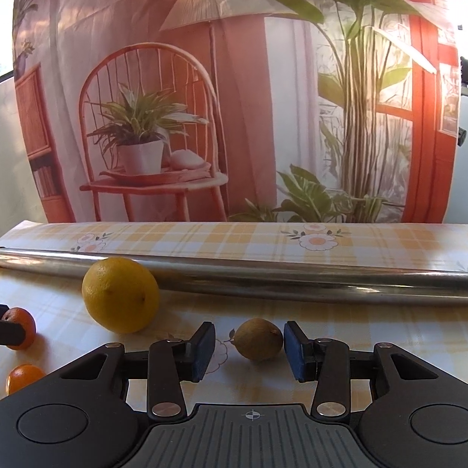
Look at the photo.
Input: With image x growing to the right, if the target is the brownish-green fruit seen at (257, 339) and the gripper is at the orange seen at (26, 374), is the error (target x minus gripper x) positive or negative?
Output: positive
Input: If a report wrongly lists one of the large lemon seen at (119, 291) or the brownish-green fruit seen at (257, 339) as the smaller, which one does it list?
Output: the large lemon
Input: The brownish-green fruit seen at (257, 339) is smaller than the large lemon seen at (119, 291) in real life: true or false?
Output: true
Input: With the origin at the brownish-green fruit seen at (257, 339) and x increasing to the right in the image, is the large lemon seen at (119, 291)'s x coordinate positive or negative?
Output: negative
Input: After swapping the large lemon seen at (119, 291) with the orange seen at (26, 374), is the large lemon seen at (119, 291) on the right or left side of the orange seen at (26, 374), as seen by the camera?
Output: left
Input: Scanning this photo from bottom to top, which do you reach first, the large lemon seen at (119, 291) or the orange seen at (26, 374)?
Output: the orange
